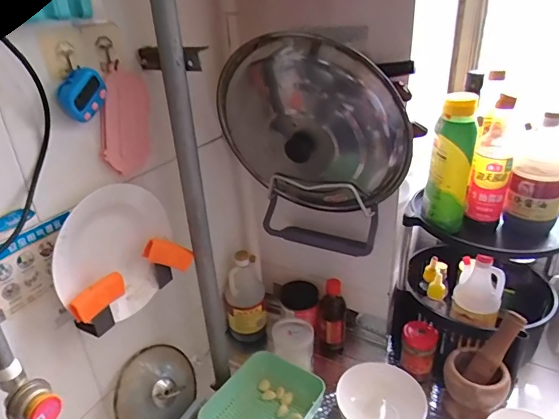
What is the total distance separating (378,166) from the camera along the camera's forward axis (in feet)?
2.401

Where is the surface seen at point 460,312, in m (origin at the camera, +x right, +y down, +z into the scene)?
(0.363, 0.207, 0.838)

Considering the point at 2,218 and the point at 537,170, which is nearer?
the point at 2,218

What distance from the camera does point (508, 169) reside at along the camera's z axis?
2.328ft

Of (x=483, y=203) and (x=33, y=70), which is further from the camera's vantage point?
(x=483, y=203)

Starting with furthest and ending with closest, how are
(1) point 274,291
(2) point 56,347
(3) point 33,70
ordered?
1. (1) point 274,291
2. (2) point 56,347
3. (3) point 33,70

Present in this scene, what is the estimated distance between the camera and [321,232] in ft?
2.893

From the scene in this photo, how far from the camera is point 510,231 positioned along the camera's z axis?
0.819m

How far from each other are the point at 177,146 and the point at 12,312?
0.989 feet

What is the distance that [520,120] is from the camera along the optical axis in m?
0.704

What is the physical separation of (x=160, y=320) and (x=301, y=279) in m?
0.323

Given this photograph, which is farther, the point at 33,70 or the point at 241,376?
the point at 241,376

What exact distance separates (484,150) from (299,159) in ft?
1.219

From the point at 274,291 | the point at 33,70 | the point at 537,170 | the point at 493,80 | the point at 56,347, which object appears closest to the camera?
the point at 33,70

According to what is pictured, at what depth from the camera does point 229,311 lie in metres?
0.911

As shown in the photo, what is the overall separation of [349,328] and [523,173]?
48.6cm

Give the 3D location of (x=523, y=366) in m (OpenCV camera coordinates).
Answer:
(0.504, 0.324, 0.861)

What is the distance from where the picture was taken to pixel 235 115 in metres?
0.719

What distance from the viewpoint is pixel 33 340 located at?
54.9 cm

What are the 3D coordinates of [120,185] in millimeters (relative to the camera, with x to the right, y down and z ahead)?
(-237, -35, 624)

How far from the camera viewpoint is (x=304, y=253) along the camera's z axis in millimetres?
909

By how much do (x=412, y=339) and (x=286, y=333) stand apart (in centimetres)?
24.6

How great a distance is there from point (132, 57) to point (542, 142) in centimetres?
72.8
